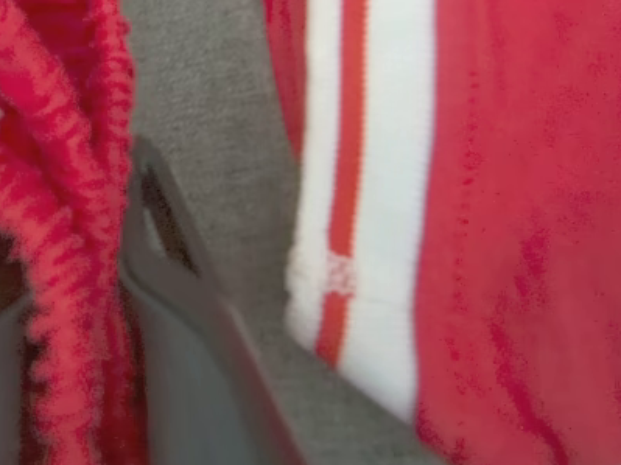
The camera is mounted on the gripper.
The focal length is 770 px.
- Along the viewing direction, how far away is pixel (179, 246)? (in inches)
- Pixel (179, 246) has a depth from the camera of 3.4in.
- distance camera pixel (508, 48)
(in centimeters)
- Pixel (508, 48) appears at a camera distance of 11.6cm.
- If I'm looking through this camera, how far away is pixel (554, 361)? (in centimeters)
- Pixel (554, 361) is at a depth of 11.5cm.
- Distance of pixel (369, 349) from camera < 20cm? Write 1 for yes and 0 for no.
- 1
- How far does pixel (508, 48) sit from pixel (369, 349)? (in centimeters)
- Pixel (369, 349) and pixel (508, 48) sit about 4.5cm from each other.
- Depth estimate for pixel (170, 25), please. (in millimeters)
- Pixel (170, 25) has a depth from the camera of 135mm.
